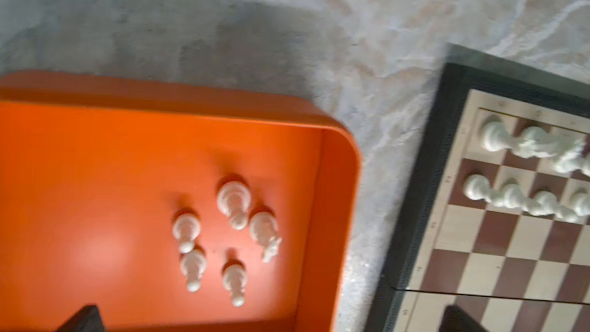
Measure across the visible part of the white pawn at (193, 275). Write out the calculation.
True size ≈ 2.3 cm
Opposite edges: (193, 250), (193, 291)
Apparent size = 291 - 250 = 41 px
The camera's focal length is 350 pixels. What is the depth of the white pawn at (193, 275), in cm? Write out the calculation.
Depth = focal length * true size / apparent size = 350 * 2.3 / 41 = 19.6 cm
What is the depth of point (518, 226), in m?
0.251
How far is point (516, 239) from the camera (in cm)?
25.3
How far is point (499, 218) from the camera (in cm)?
24.6
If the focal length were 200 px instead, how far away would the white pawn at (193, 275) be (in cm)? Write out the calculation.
Depth = focal length * true size / apparent size = 200 * 2.3 / 41 = 11.2 cm
